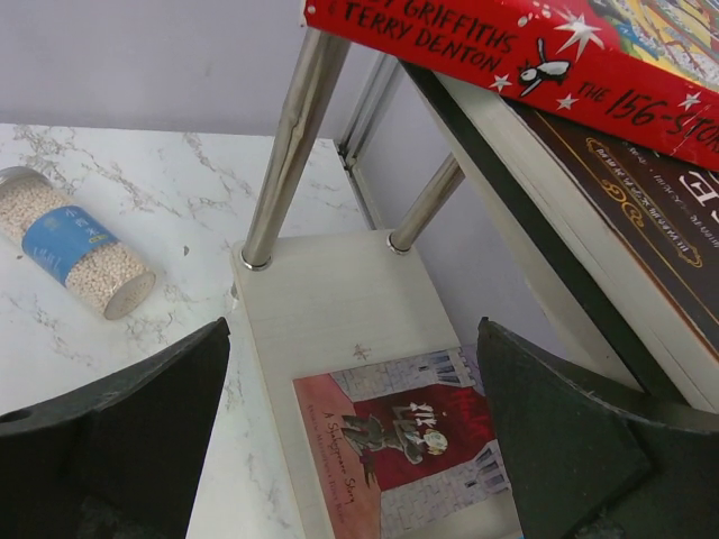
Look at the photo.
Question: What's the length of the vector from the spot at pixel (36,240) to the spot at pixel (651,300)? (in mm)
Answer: approximately 423 mm

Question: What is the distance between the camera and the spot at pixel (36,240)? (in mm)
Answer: approximately 358 mm

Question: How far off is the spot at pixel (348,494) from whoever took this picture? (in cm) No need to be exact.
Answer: approximately 31 cm

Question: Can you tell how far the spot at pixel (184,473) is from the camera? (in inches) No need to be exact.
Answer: approximately 4 in

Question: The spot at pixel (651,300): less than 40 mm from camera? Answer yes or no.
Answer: no

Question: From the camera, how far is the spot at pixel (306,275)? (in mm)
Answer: approximately 414 mm

